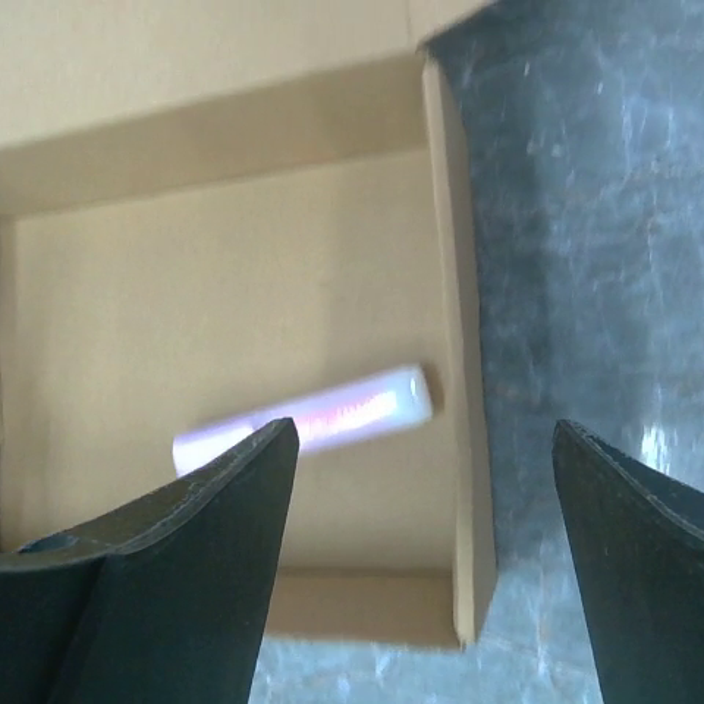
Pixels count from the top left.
Along the approach vector, what's the offset from the TCP to the box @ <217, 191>? Use centimetres.
15.0
how far ahead along the gripper direction is the lid @ <57, 66>
Use centimetres.
14.6
how far left or right do the fingers have to go to be in line with the box
Use centimetres. Positive means left.
9.7
Operator check: the lid @ <57, 66> left or right of TCP?
left
